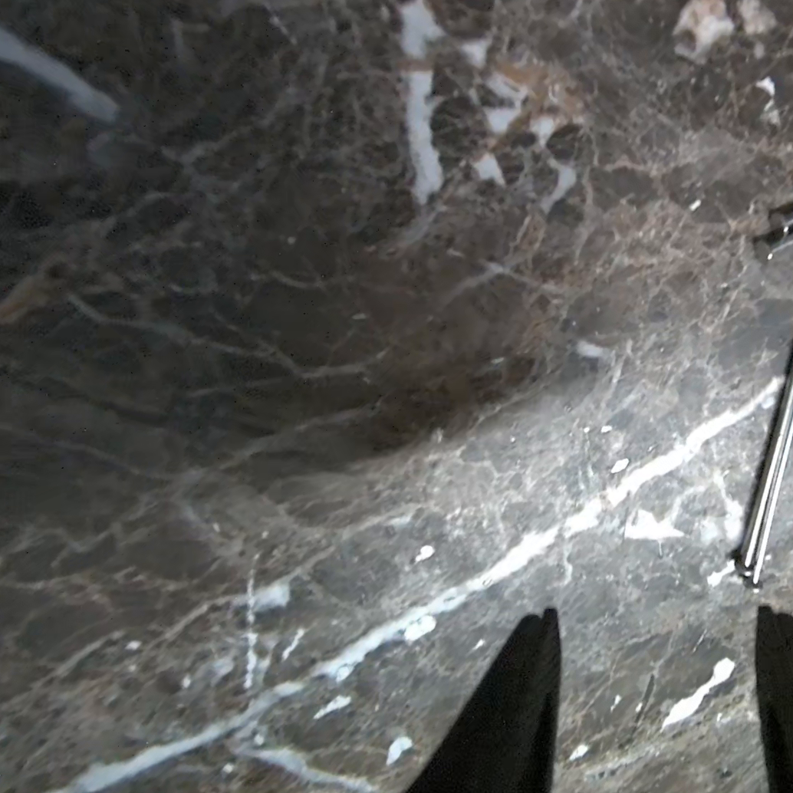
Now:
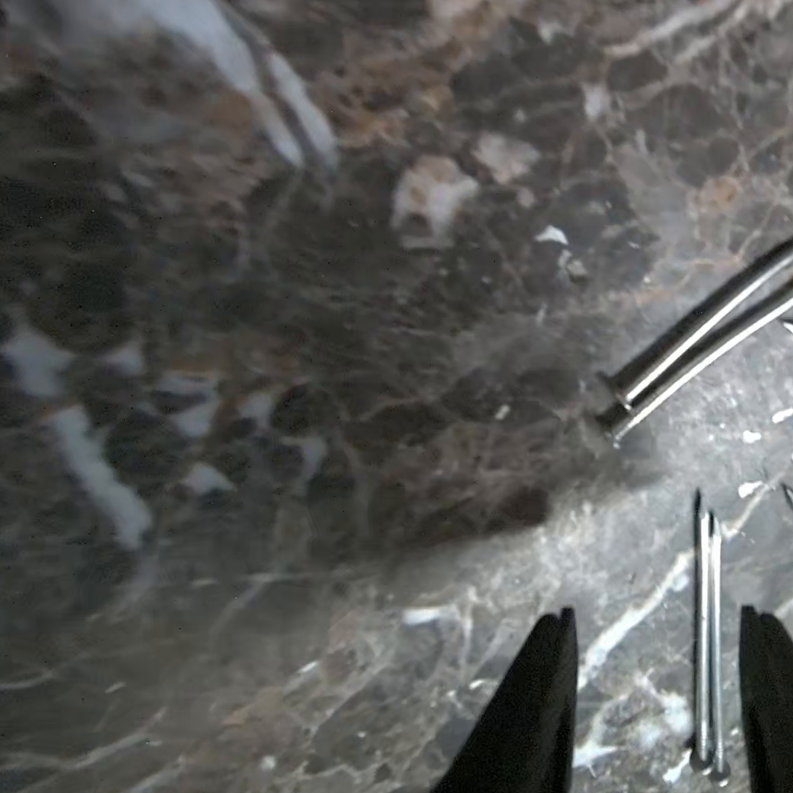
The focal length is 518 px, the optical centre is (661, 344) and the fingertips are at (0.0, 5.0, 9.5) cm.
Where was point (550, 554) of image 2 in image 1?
[691, 336]
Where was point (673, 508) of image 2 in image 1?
[781, 335]
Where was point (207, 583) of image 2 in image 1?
[457, 255]
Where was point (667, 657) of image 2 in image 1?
[741, 465]
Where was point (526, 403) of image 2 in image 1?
[712, 204]
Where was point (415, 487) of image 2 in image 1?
[620, 239]
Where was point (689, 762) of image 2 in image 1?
[731, 571]
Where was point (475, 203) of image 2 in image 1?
[727, 40]
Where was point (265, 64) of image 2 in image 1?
out of view
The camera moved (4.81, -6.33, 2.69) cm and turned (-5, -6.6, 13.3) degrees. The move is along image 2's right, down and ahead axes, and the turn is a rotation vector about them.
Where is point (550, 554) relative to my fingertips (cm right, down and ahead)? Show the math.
In image 1: (691, 336)
Lens distortion: small
Without the rotation = (691, 336) rotated by (5, 6.6, -13.3) degrees = (743, 277)
Disparity in y = 277 - 554 = -277 px
Pixels from centre = 277 - 344 = -67 px
Depth = (focal length * move down - pixels from centre * move ahead) / disparity = (518 * (-6.33) - (-67) * 2.69) / (-277) = (-3278.94 - (-180.23)) / (-277) = -3098.71 / (-277) = 11.2 cm
Right of the camera ≈ -2.4 cm
Down from the camera ≈ 4.2 cm
From the fingertips = (right, down, depth) - fingertips = (-2.4, 4.2, 11.2) - (0.0, 5.0, 9.5) = (-2.4, -0.8, 1.7) cm
Is that point where the fingertips would close? no
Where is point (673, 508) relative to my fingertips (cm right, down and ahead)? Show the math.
In image 1: (781, 335)
Lens distortion: small
Without the rotation = (781, 335) rotated by (5, 6.6, -13.3) degrees = (836, 253)
Disparity in y = 253 - 508 = -255 px
Pixels from centre = 253 - 344 = -91 px
Depth = (focal length * move down - pixels from centre * move ahead) / disparity = (518 * (-6.33) - (-91) * 2.69) / (-255) = (-3278.94 - (-244.79)) / (-255) = -3034.15 / (-255) = 11.9 cm
Right of the camera ≈ 0.3 cm
Down from the camera ≈ 3.5 cm
From the fingertips = (right, down, depth) - fingertips = (0.3, 3.5, 11.9) - (0.0, 5.0, 9.5) = (0.3, -1.5, 2.4) cm
Is that point where the fingertips would close? no
